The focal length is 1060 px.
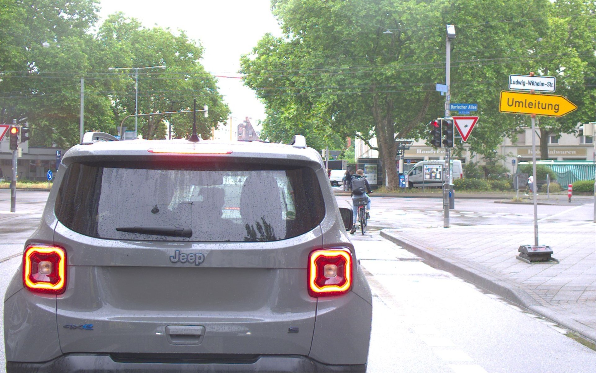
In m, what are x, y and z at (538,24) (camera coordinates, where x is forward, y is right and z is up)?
(72.26, 16.45, 10.65)

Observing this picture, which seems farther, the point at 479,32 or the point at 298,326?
the point at 479,32

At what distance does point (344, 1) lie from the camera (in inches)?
2844

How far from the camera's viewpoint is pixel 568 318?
37.3ft

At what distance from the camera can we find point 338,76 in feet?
234

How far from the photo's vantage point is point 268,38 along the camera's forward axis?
79.3 meters

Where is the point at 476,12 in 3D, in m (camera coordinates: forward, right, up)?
(69.77, 11.82, 11.07)

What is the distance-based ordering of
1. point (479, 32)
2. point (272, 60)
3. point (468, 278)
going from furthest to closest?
point (272, 60) > point (479, 32) > point (468, 278)

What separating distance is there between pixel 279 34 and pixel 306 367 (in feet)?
245

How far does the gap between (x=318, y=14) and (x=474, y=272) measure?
58.0m

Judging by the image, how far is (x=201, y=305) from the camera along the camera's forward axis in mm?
4809

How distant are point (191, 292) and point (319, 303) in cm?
65

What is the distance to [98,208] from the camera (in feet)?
15.9

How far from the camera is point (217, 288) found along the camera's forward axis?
4764mm

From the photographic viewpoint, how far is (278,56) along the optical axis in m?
75.5

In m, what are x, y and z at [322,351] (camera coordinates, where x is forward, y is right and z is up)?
(4.80, 0.12, -0.75)

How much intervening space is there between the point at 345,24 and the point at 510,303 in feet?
195

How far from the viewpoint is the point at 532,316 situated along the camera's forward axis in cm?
1179

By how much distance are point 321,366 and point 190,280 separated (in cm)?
71

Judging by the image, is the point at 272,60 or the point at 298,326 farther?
the point at 272,60

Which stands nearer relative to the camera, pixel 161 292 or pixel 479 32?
pixel 161 292

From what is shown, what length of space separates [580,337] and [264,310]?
6.32 meters

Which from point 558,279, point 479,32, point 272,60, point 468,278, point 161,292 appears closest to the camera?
point 161,292
